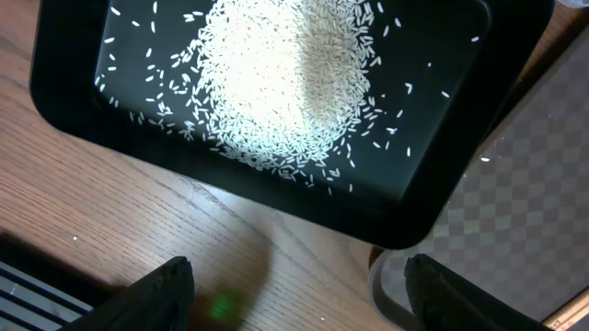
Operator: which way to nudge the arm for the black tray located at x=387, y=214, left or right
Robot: Hmm, right.
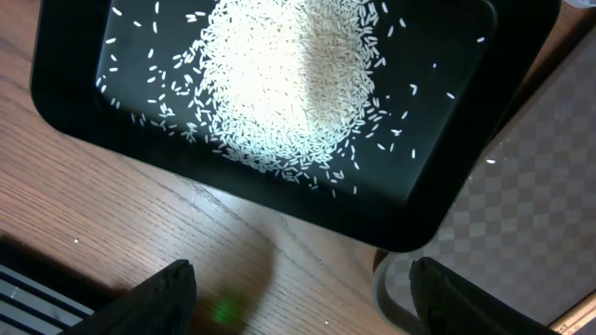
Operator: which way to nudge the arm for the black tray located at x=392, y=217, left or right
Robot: Hmm, right.
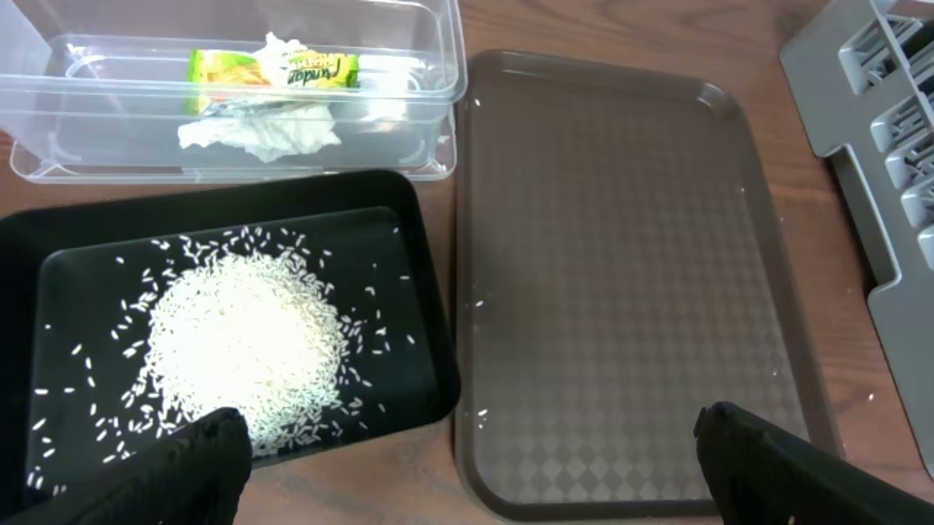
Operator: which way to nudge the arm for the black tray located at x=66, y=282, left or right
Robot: Hmm, left.
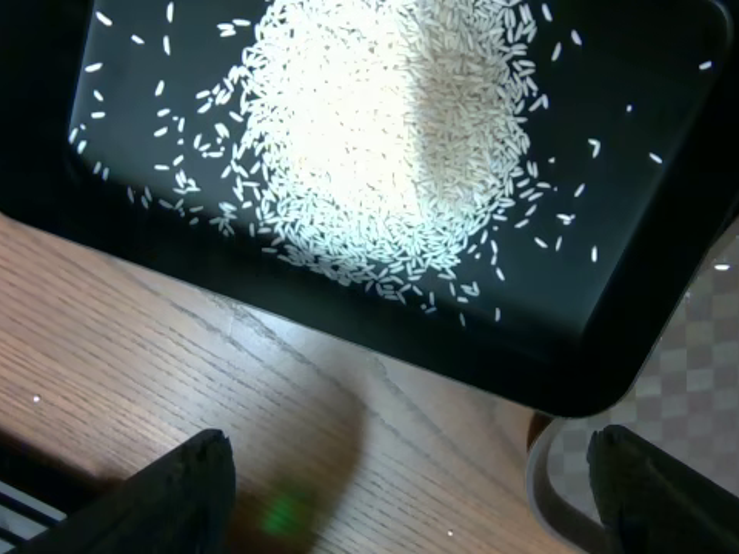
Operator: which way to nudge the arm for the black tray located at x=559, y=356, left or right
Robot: Hmm, right.
